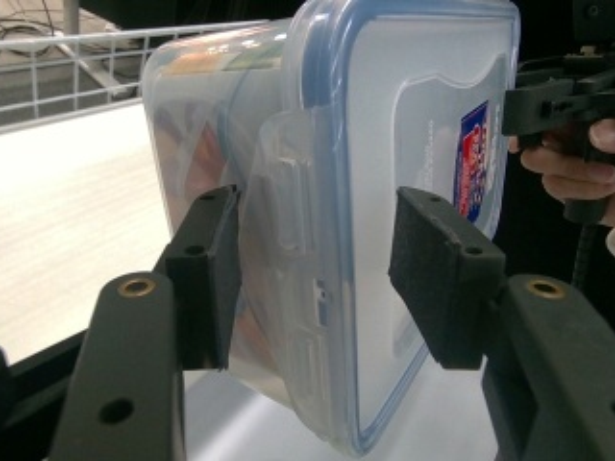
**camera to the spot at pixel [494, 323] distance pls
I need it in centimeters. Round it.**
8 centimetres

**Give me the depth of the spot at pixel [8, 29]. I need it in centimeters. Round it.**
162 centimetres

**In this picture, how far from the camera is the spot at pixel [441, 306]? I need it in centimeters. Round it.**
9 centimetres

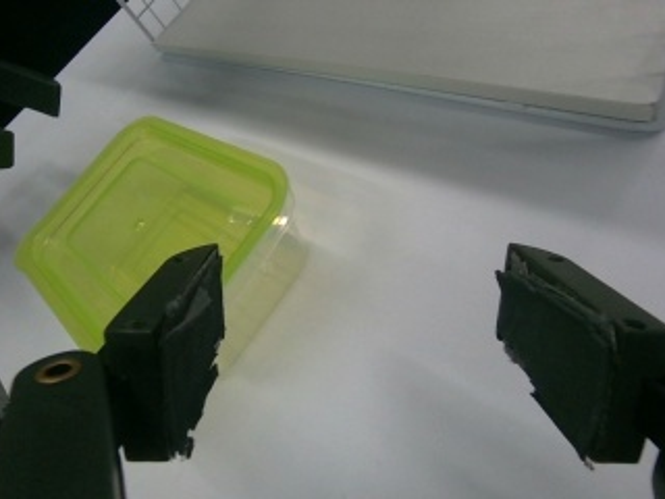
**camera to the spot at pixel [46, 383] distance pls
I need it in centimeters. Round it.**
6 centimetres

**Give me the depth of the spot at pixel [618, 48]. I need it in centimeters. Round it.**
19 centimetres

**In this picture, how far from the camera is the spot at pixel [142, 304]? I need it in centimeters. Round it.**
8 centimetres

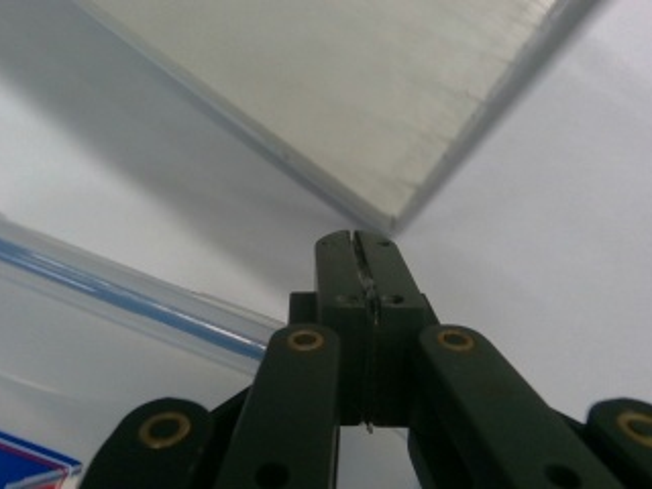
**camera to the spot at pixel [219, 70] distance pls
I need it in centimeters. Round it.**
17 centimetres

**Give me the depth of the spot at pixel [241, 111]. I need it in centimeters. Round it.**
17 centimetres

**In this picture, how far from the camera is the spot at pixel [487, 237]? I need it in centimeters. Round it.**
18 centimetres

